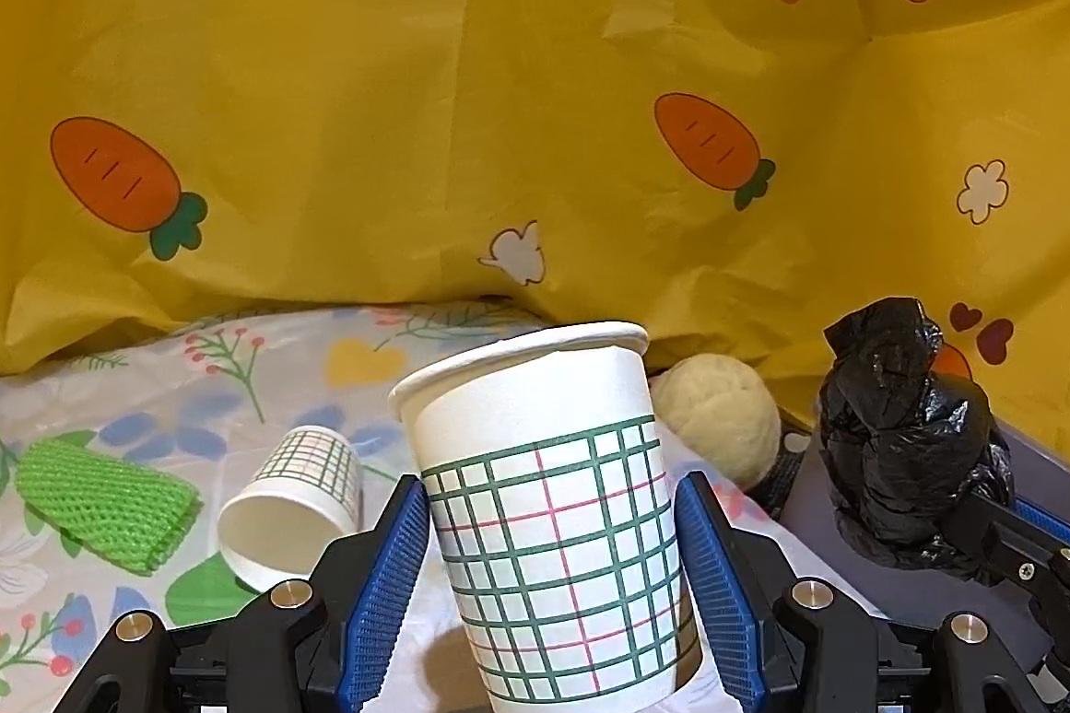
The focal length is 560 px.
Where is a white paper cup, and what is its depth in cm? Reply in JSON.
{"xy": [531, 434], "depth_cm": 9.8}
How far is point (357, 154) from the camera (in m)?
0.367
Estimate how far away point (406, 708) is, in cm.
19.3
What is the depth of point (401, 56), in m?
0.325
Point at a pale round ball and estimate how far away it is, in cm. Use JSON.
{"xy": [710, 401], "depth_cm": 48.3}
